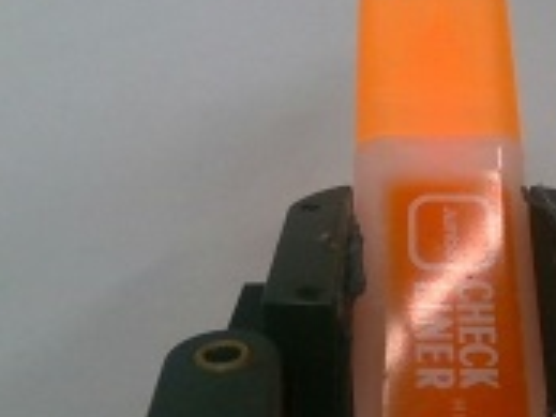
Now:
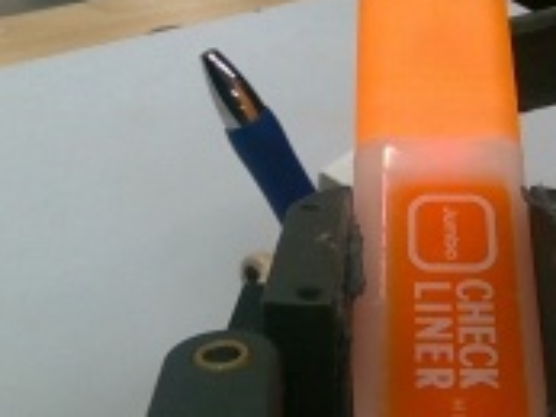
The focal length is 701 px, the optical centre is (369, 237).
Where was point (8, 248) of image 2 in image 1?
hidden
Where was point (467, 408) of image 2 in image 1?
moved
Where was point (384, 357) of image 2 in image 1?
moved
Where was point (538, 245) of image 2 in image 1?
on the gripper
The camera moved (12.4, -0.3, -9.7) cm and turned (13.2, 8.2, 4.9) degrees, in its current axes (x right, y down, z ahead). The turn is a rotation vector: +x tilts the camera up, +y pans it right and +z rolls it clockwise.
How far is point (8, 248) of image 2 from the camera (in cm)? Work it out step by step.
Same point in image 1: hidden, so can't triangulate
Depth: about 28.0 cm
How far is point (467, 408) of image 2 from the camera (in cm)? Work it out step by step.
Same point in image 1: it moved, so can't triangulate
Depth: about 8.5 cm
